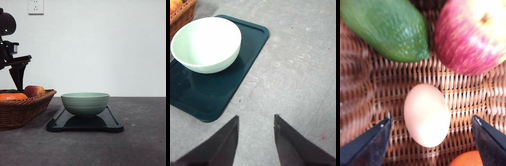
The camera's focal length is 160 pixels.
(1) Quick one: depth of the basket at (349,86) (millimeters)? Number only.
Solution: 141
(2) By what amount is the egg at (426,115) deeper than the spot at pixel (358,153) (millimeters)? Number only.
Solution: 59
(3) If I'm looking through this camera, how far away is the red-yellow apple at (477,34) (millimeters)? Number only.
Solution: 107
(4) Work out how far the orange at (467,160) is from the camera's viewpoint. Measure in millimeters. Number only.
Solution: 146
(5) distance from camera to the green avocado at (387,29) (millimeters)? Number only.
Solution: 118
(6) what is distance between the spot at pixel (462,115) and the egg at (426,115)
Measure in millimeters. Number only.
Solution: 61
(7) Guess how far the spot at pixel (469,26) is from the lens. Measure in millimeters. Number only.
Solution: 108
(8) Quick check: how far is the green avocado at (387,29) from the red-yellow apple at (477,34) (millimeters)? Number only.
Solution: 65
